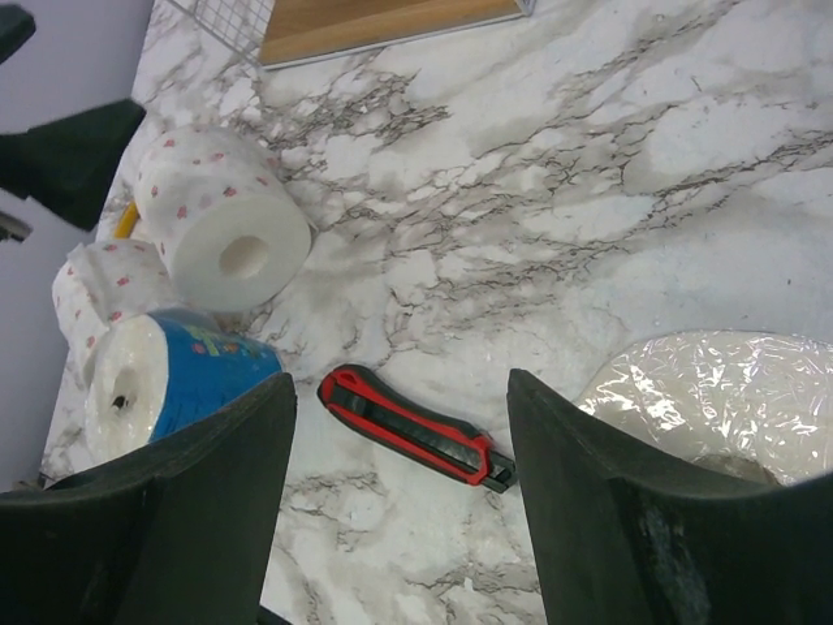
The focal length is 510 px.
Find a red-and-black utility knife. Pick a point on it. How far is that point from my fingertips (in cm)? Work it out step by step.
Where the fingertips would meet: pixel (399, 383), depth ≈ 14.9 cm
Red-and-black utility knife: pixel (444, 443), depth ≈ 30.3 cm
Ahead = object depth − fingertip depth = 30.3 − 14.9 = 15.4 cm
Right of the fingertips ≈ 2.1 cm
Down from the fingertips ≈ 5.6 cm
Straight-line distance = √(ahead² + right² + down²) = √(15.4² + 2.1² + 5.6²) = 16.5 cm
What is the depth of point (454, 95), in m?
0.37
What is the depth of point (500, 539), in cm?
28.8
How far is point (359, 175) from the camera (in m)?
0.41
